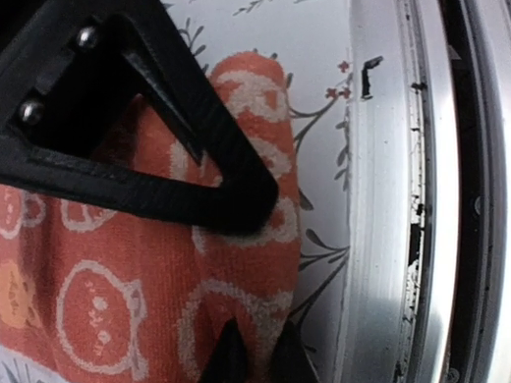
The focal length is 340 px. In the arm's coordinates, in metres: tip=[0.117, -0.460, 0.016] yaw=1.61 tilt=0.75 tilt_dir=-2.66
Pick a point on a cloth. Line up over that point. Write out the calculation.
Cloth: at (118, 301)
Going straight down, the gripper lands at: (271, 326)
Gap right in the picture ≈ -0.059 m
Gap up in the picture ≈ 0.004 m
Picture right, in the arm's axes = (cos(yaw), sin(yaw)) = (cos(1.61), sin(1.61)) = (-0.039, 0.999)
Picture up, in the arm's axes = (-sin(yaw), cos(yaw)) = (-0.999, -0.039)
Move = gap right × picture right + gap up × picture up = -0.059 × (-0.039, 0.999) + 0.004 × (-0.999, -0.039) = (-0.002, -0.059) m
New position = tip + move = (0.117, -0.460) + (-0.002, -0.059) = (0.115, -0.519) m
Length of the move = √((-0.002)² + (-0.059)²) = 0.059 m
Already lined up (within 0.02 m)? 0.059 ≥ 0.02, so no
